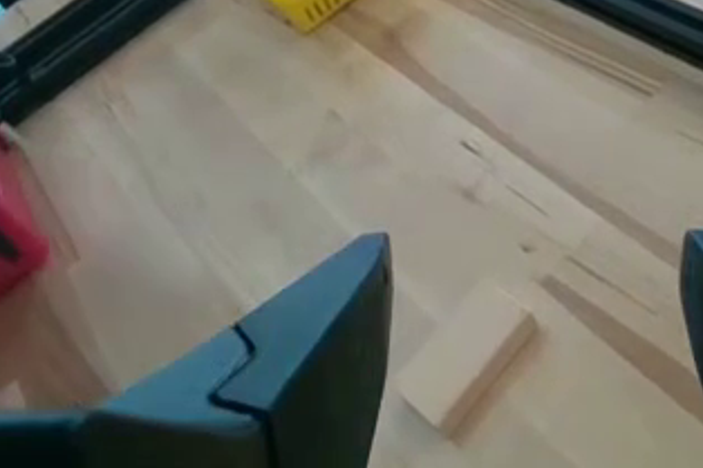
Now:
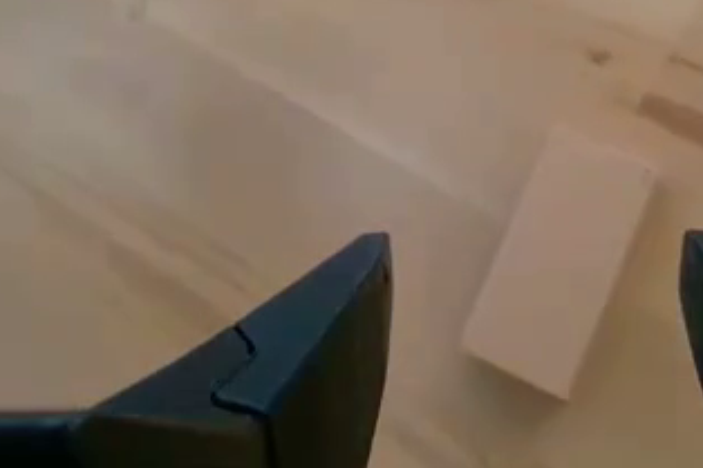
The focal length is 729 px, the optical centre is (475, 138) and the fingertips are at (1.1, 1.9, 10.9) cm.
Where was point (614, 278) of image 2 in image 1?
[487, 363]
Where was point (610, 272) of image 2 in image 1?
[484, 358]
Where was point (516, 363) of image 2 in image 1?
[421, 406]
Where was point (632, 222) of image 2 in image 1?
[505, 335]
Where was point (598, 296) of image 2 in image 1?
[474, 370]
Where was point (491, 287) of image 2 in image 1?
[419, 353]
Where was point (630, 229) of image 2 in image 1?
[503, 338]
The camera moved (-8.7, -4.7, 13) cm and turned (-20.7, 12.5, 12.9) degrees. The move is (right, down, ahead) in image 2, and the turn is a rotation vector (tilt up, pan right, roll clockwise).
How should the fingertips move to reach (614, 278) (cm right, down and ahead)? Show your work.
Match in image 1: (487, 363)
Lens distortion: small
Without the rotation = (487, 363) rotated by (20.7, -12.5, -12.9) degrees = (348, 105)
Disparity in x = 348 - 614 = -266 px
Pixels from centre = 348 - 475 = -127 px
Depth = (focal length * move right - pixels from centre * move ahead) / disparity = (729 * (-8.7) - (-127) * 13) / (-266) = (-6342.3 - (-1651)) / (-266) = -4691.3 / (-266) = 17.6 cm
Right of the camera = (x - centre x) * depth / focal length = (614 - 475) * 17.6 / 729 = 3.4 cm
Down from the camera = (y - centre y) * depth / focal length = (278 - 138) * 17.6 / 729 = 3.4 cm
From the fingertips = (right, down, depth) - fingertips = (3.4, 3.4, 17.6) - (1.1, 1.9, 10.9) = (2.3, 1.5, 6.7) cm
Between the fingers? no
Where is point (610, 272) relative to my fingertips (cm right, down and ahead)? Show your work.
Match in image 1: (484, 358)
Lens distortion: small
Without the rotation = (484, 358) rotated by (20.7, -12.5, -12.9) degrees = (344, 101)
Disparity in x = 344 - 610 = -266 px
Pixels from centre = 344 - 475 = -131 px
Depth = (focal length * move right - pixels from centre * move ahead) / disparity = (729 * (-8.7) - (-131) * 13) / (-266) = (-6342.3 - (-1703)) / (-266) = -4639.3 / (-266) = 17.4 cm
Right of the camera = (x - centre x) * depth / focal length = (610 - 475) * 17.4 / 729 = 3.2 cm
Down from the camera = (y - centre y) * depth / focal length = (272 - 138) * 17.4 / 729 = 3.2 cm
From the fingertips = (right, down, depth) - fingertips = (3.2, 3.2, 17.4) - (1.1, 1.9, 10.9) = (2.1, 1.3, 6.5) cm
Between the fingers? no
